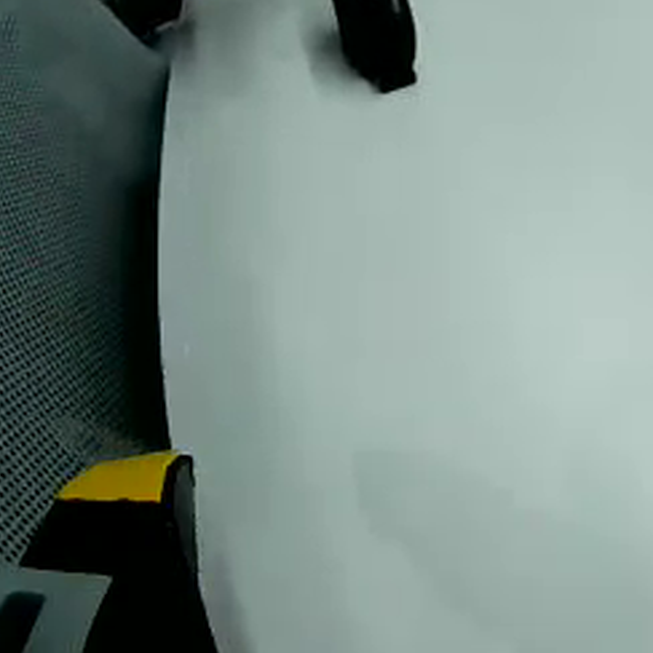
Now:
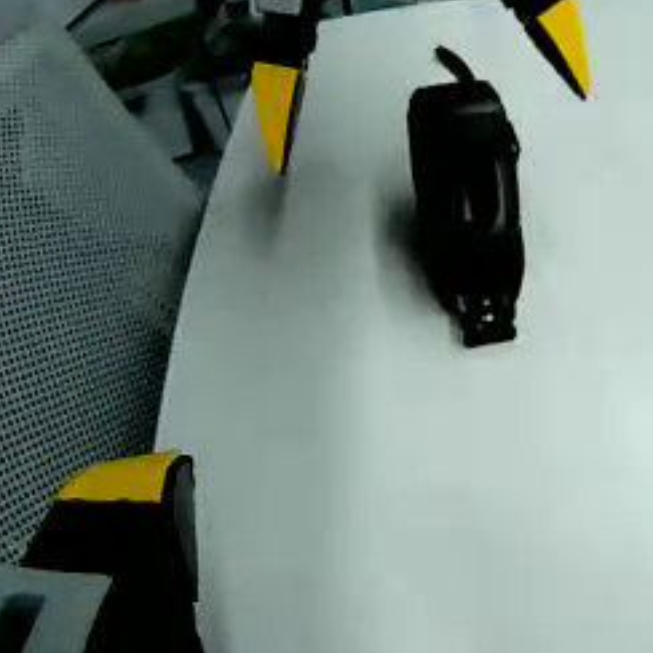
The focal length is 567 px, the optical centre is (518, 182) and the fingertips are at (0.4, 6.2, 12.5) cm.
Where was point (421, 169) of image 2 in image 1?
out of view
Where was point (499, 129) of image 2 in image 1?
out of view
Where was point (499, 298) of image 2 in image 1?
[401, 63]
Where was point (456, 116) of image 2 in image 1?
out of view
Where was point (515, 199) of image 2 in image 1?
out of view
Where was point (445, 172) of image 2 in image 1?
out of view
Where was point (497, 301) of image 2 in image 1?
[399, 58]
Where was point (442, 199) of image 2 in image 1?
out of view
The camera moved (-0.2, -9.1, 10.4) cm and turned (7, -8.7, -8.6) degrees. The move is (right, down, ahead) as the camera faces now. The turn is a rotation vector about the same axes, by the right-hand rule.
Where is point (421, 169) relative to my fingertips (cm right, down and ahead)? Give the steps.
In image 1: out of view, so can't triangulate
Depth: about 24.4 cm
Right of the camera = (x - centre x) * depth / focal length = (421 - 518) * 24.4 / 567 = -4.2 cm
Down from the camera = (y - centre y) * depth / focal length = (169 - 182) * 24.4 / 567 = -0.6 cm
From the fingertips = (right, down, depth) - fingertips = (-4.2, -0.6, 24.4) - (0.4, 6.2, 12.5) = (-4.6, -6.8, 11.9) cm
Would closing now pinch that exact spot? no
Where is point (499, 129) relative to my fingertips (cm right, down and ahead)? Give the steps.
In image 1: out of view, so can't triangulate
Depth: about 23.5 cm
Right of the camera = (x - centre x) * depth / focal length = (499 - 518) * 23.5 / 567 = -0.8 cm
Down from the camera = (y - centre y) * depth / focal length = (129 - 182) * 23.5 / 567 = -2.2 cm
From the fingertips = (right, down, depth) - fingertips = (-0.8, -2.2, 23.5) - (0.4, 6.2, 12.5) = (-1.2, -8.4, 11.0) cm
Would closing now pinch that exact spot? no
